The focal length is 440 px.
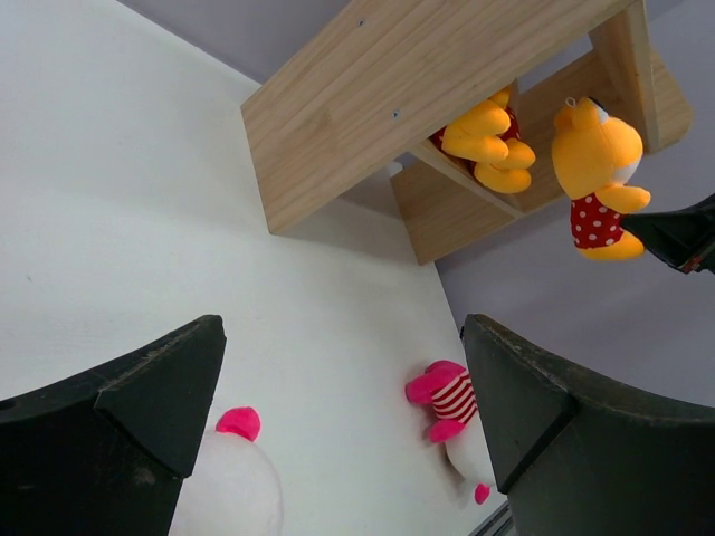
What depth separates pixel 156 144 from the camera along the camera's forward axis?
456 mm

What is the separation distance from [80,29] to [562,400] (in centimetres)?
55.1

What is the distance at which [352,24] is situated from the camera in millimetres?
496

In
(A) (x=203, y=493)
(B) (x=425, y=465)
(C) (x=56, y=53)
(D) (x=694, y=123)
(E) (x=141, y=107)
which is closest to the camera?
(A) (x=203, y=493)

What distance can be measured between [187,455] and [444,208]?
764mm

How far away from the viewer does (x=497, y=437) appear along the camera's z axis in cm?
11.7

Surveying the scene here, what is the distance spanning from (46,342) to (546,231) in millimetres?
793

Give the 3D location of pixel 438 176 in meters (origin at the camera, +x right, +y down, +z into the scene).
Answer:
(0.150, -0.188, 0.844)

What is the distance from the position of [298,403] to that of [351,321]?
0.537 feet

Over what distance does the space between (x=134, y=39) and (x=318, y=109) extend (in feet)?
0.73

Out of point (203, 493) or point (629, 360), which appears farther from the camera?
point (629, 360)

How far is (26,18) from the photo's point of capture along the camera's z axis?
395 millimetres

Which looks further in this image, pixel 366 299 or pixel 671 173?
pixel 671 173

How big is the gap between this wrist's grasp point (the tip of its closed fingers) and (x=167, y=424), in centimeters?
6.3

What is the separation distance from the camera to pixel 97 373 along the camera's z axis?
94mm

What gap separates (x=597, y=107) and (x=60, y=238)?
55.3cm

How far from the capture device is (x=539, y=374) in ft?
0.29

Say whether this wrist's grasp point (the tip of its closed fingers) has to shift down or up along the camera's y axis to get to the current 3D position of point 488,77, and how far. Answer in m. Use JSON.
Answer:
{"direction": "up", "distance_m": 0.194}

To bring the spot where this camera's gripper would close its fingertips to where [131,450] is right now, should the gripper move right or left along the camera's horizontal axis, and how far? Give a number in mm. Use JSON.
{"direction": "left", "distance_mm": 42}

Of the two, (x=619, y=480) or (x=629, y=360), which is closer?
(x=619, y=480)

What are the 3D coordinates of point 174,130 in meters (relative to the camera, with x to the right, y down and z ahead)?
(-0.208, -0.161, 0.485)

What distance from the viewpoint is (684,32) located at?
0.73 metres

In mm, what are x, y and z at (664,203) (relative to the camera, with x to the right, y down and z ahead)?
(508, -118, 724)

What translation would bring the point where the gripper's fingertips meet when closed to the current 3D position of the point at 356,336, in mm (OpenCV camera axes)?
(1, 69, 451)

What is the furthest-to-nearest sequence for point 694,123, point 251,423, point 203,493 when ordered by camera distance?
point 694,123, point 251,423, point 203,493

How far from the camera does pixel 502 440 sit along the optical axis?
11.3cm

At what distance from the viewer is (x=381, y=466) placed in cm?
53.0
